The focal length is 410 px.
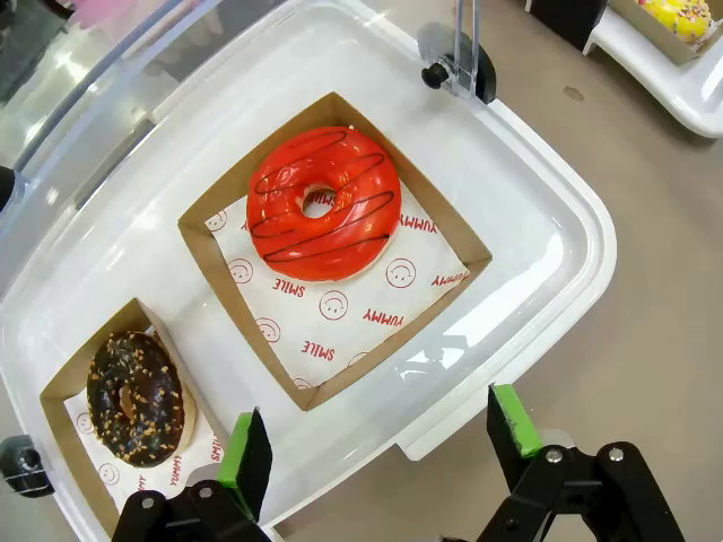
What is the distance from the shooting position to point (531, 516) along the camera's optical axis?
0.07m

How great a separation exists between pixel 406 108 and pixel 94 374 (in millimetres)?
281

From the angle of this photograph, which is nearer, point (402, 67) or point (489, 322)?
point (489, 322)

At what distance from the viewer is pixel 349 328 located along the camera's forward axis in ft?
0.79

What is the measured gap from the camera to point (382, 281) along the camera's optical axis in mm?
242

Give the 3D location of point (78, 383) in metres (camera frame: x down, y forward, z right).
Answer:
(0.085, 0.261, -0.223)

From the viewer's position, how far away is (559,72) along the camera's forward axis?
0.820 feet

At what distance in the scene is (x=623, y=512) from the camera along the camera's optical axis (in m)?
0.07

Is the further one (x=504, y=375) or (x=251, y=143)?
(x=251, y=143)

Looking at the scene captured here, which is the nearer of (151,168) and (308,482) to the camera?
(308,482)

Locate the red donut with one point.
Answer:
[324, 203]

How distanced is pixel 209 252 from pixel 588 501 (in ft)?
0.78

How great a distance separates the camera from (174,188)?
0.28 m

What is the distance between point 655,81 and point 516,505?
0.29 metres

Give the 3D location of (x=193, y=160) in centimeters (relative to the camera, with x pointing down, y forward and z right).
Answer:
(-8.7, 28.4, -12.6)

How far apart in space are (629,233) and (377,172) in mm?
170

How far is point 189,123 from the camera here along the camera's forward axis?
0.947 ft

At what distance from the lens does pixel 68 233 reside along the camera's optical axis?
28.6 cm
